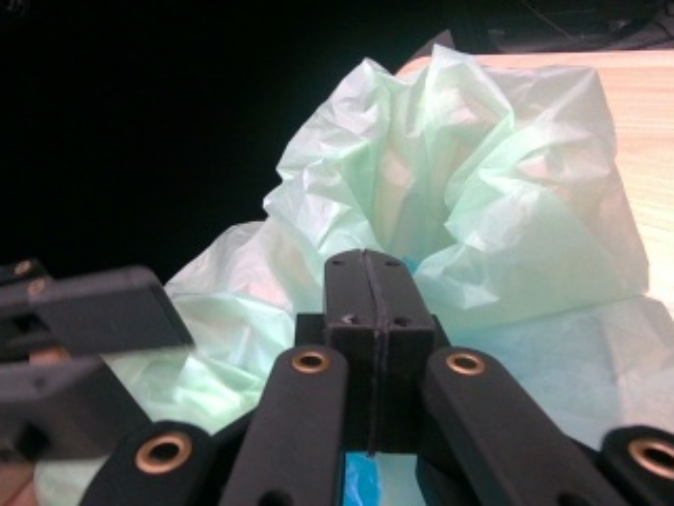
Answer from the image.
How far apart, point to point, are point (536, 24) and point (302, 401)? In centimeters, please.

168.2cm

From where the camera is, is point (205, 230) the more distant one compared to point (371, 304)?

Yes

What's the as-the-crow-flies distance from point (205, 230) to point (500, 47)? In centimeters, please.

111.3cm

